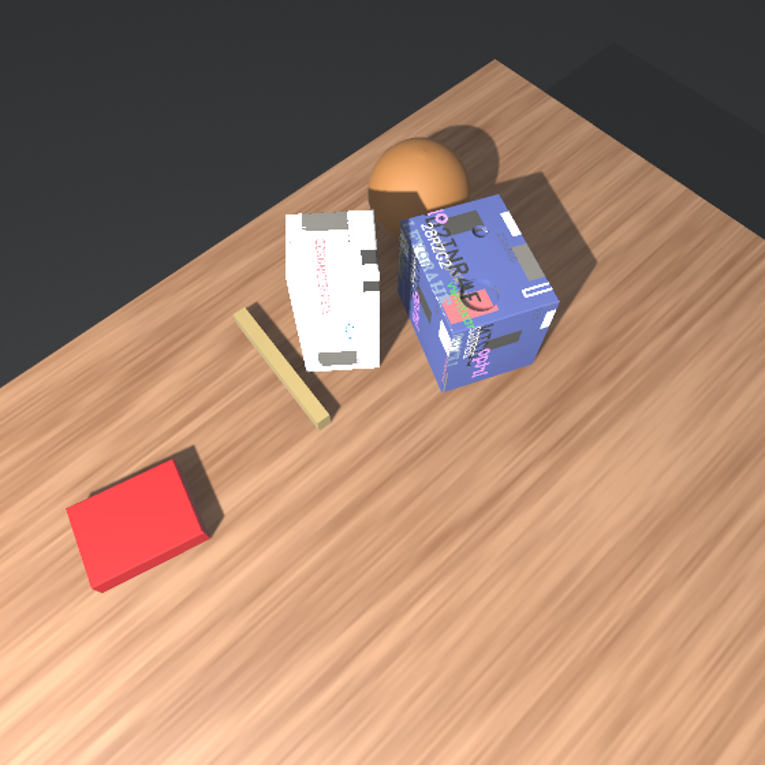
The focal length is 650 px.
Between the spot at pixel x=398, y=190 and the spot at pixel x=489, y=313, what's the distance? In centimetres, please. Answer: 10.8 cm
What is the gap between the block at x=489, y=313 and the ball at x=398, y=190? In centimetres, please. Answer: 1.3 cm
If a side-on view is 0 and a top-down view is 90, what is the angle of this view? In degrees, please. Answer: 63°
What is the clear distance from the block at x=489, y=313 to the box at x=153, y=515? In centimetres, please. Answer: 15.6 cm
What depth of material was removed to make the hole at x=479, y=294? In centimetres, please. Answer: 0.4 cm
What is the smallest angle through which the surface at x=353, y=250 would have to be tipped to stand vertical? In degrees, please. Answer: 90°
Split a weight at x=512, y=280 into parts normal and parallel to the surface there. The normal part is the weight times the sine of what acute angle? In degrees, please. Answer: 90°
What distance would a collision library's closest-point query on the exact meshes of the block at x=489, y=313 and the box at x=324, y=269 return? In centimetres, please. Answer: 2.0 cm
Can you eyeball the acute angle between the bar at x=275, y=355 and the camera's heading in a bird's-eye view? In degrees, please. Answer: 37°
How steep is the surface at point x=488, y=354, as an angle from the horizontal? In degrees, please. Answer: 90°
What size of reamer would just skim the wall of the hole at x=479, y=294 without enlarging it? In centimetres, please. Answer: 2.1 cm
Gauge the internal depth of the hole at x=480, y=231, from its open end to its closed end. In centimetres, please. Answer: 0.3 cm
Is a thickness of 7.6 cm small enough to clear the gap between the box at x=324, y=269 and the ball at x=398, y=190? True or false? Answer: false
